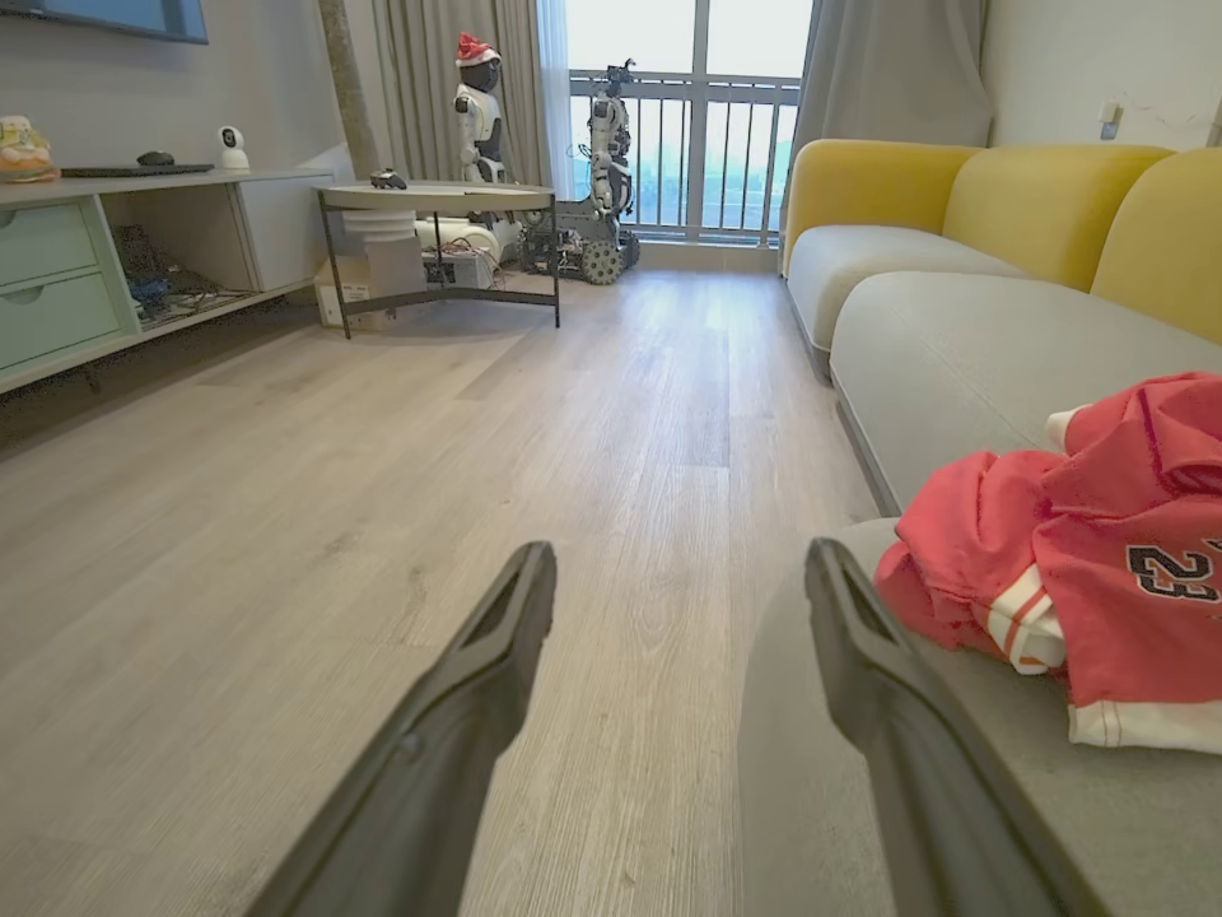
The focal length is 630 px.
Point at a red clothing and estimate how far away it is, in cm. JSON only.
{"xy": [1153, 558], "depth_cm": 26.7}
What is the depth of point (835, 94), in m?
3.173
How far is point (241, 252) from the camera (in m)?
1.893
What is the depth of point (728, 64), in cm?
339.7
